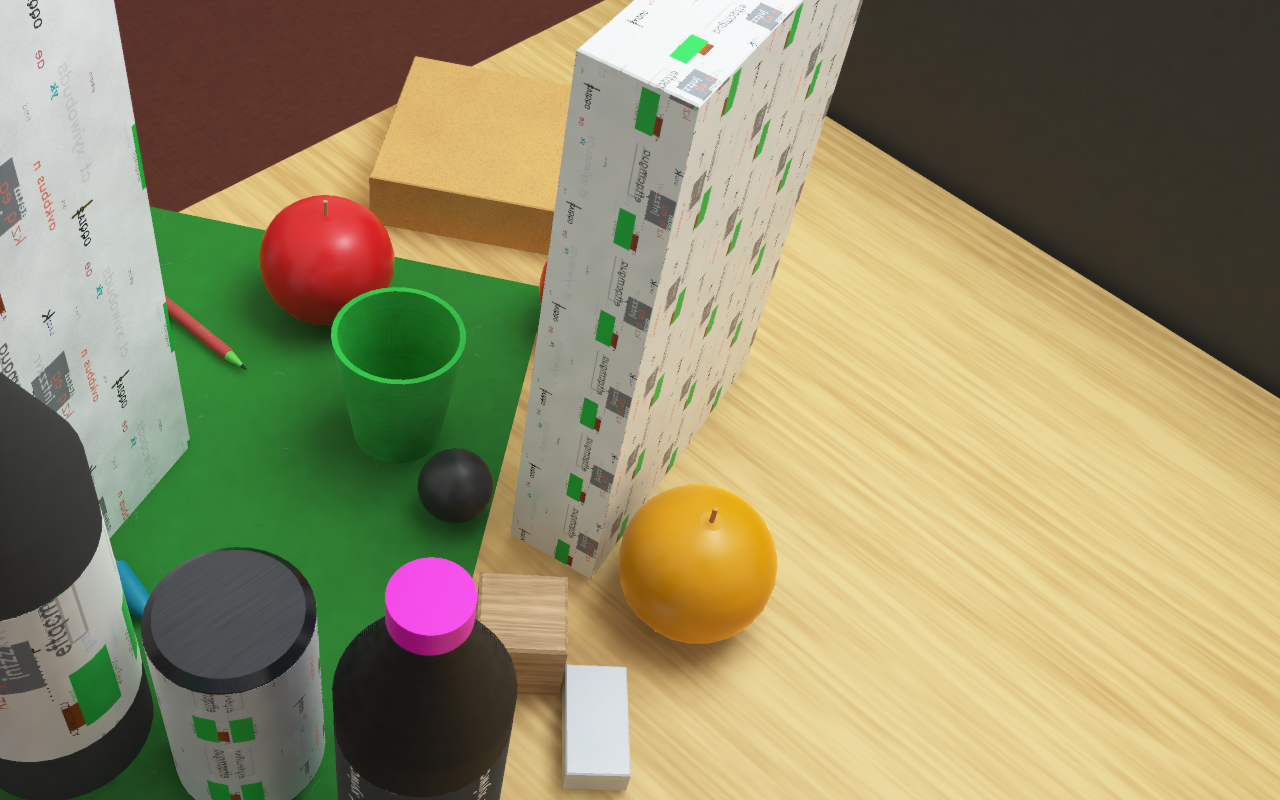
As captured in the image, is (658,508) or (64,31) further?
(658,508)

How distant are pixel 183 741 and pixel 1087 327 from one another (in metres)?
0.631

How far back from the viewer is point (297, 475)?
69.8cm

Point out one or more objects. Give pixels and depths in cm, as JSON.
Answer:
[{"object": "box", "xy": [472, 156], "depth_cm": 83.3}]

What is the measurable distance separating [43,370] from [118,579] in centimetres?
9.7

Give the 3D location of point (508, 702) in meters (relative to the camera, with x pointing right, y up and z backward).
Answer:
(-0.048, -0.110, -0.468)

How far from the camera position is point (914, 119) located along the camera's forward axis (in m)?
0.948

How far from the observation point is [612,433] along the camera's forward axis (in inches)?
23.43

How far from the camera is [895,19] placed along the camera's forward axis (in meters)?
0.914

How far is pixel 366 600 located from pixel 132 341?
0.559ft

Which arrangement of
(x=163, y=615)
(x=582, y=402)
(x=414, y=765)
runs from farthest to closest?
(x=582, y=402)
(x=163, y=615)
(x=414, y=765)

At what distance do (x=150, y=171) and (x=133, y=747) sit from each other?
1573 mm

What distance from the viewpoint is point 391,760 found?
45.0 centimetres

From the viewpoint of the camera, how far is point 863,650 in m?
0.681

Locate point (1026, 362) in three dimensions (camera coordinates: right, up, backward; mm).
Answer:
(253, 25, -844)

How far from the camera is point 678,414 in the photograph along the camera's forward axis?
26.94 inches

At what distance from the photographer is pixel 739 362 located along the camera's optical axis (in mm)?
778

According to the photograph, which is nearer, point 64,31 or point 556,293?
point 64,31
